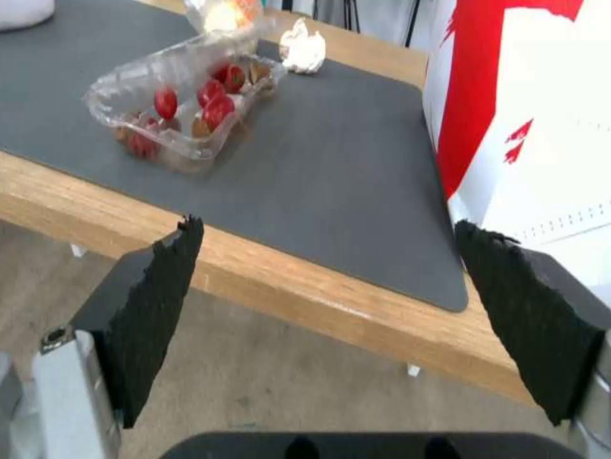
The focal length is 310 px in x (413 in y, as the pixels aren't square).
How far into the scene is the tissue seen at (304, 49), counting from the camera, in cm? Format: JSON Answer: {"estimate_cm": 44.4}
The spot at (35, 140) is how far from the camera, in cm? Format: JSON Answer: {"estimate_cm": 24.1}
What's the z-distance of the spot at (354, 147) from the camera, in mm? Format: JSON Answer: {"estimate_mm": 338}
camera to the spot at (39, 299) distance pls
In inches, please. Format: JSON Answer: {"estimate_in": 40.7}
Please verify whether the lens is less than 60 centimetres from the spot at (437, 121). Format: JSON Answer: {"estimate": true}
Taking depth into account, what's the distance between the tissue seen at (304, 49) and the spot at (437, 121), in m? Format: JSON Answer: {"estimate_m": 0.233}
